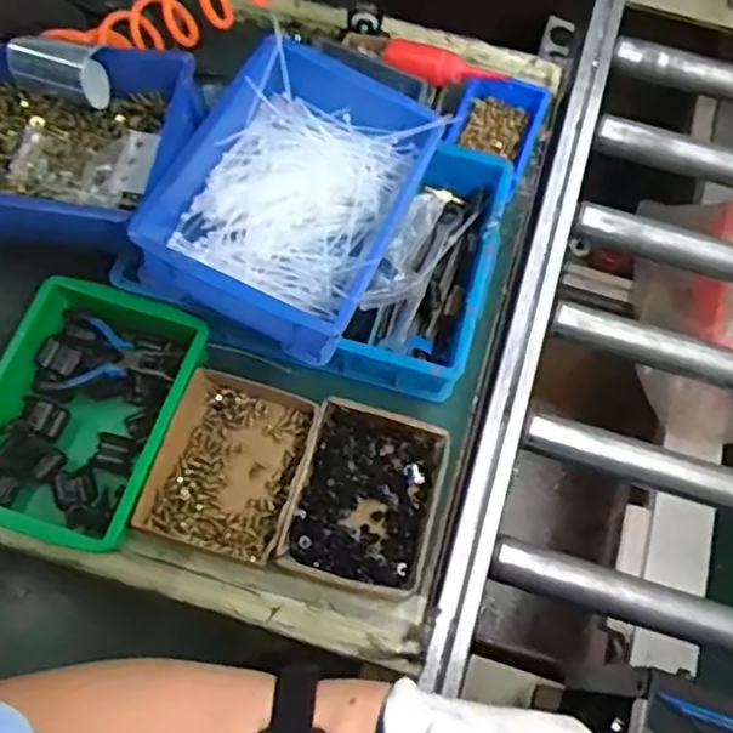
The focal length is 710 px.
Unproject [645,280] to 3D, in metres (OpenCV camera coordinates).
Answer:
(0.451, -0.139, 1.153)

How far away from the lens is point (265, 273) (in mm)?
694

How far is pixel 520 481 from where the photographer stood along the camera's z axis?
1.54 metres

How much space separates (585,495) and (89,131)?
1209 mm

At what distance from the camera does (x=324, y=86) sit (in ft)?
2.54

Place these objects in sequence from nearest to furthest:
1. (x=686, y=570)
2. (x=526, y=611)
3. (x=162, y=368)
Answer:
(x=162, y=368) → (x=686, y=570) → (x=526, y=611)

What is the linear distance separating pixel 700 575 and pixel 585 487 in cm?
56.1

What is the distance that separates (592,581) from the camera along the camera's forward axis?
73.9 centimetres

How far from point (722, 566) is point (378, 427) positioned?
42.35 inches

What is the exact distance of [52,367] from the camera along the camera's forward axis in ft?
2.45

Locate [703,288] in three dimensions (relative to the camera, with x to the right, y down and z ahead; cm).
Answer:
(48.7, -11.3, 102.9)

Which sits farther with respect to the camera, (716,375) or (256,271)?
(716,375)

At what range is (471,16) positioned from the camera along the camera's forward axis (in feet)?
3.28

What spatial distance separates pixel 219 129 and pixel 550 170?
0.43 metres

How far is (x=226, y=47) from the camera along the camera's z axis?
939 millimetres

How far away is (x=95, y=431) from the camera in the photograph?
2.438 feet

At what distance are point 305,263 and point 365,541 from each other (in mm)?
285

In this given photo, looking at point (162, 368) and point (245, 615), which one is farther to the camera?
point (162, 368)

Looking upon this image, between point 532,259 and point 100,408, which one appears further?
point 532,259

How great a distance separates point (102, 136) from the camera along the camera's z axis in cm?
79.4

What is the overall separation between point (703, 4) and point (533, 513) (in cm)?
100.0

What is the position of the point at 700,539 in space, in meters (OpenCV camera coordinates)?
(0.461, 0.239, 0.982)

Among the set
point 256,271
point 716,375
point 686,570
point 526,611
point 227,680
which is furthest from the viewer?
point 526,611
